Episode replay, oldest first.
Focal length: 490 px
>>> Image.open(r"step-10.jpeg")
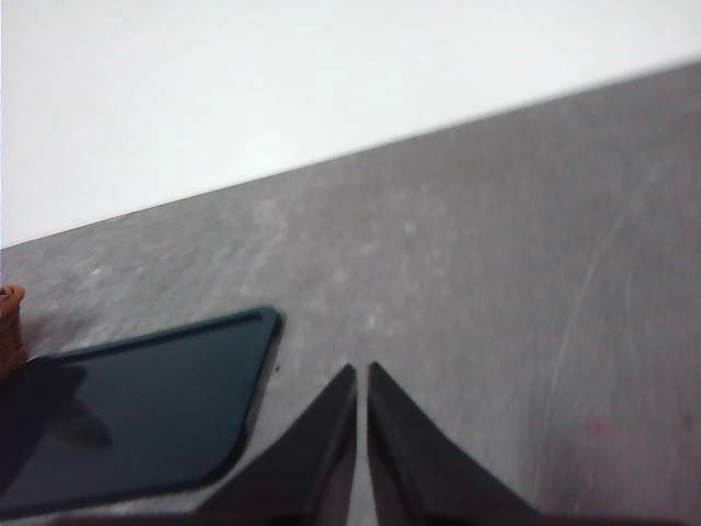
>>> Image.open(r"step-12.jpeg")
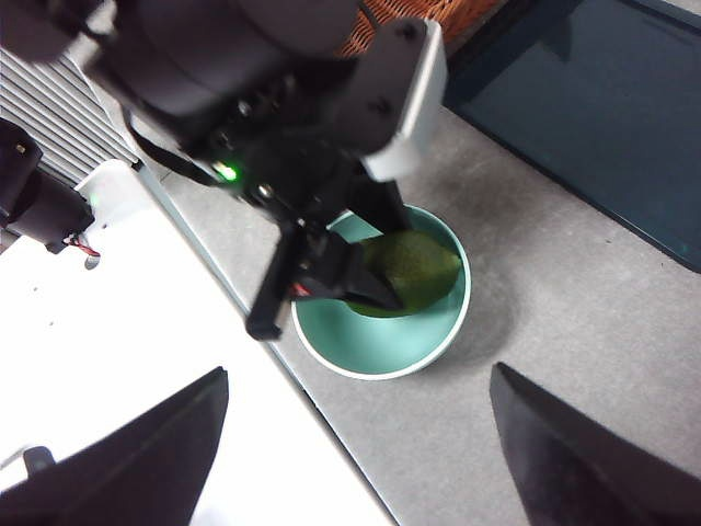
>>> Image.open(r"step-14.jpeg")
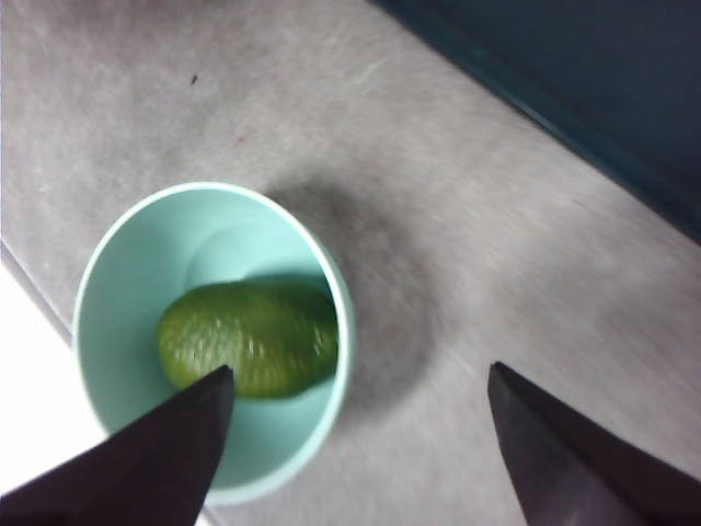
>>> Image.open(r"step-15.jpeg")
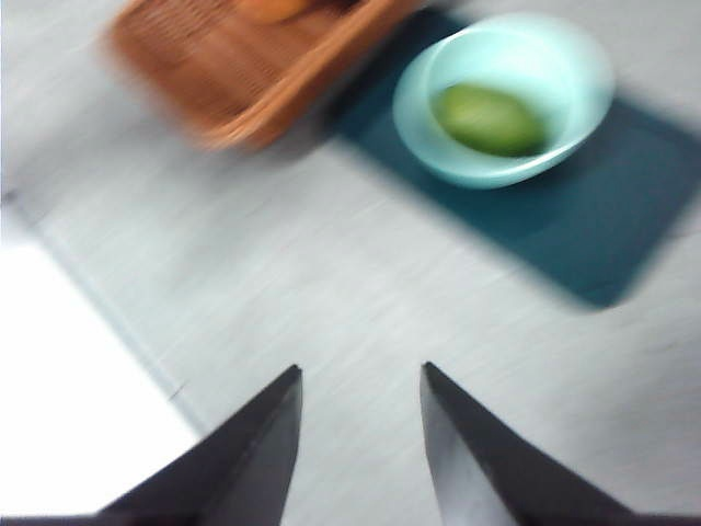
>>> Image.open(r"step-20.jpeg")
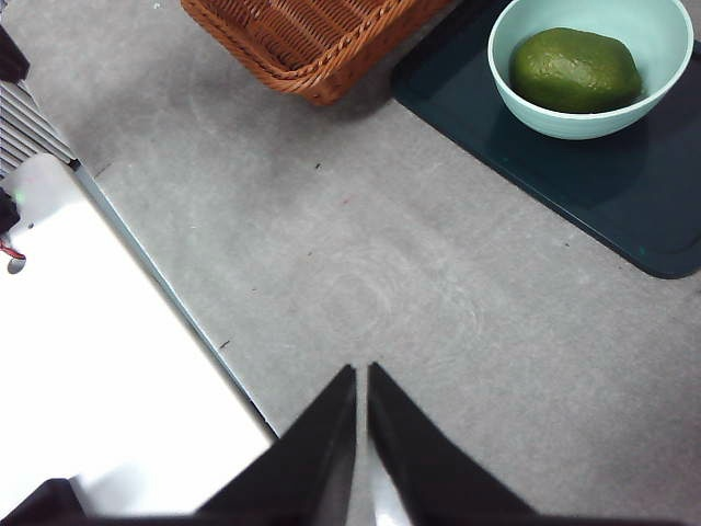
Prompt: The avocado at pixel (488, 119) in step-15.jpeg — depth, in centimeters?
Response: 33.3

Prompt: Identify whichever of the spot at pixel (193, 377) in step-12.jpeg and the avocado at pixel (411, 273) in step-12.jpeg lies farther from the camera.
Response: spot at pixel (193, 377) in step-12.jpeg

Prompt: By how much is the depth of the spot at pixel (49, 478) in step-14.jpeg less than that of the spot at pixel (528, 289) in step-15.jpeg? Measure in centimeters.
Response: 26.3

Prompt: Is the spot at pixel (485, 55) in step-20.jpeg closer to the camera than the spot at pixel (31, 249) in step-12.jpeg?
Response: yes

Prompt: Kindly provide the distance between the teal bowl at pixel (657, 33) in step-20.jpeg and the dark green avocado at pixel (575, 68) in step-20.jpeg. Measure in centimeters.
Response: 6.1

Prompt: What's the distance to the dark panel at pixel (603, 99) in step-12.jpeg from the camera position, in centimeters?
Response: 37.3

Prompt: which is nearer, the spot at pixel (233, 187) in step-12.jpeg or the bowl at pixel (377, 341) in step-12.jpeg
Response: spot at pixel (233, 187) in step-12.jpeg

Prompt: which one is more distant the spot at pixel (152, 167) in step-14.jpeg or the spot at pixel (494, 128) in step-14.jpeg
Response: spot at pixel (152, 167) in step-14.jpeg

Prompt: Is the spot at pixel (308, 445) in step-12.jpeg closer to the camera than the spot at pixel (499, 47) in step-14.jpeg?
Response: no

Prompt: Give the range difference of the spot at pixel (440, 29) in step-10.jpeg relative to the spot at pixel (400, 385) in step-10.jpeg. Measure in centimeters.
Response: 32.6

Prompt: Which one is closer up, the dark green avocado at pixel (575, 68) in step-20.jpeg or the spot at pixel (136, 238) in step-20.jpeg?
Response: dark green avocado at pixel (575, 68) in step-20.jpeg

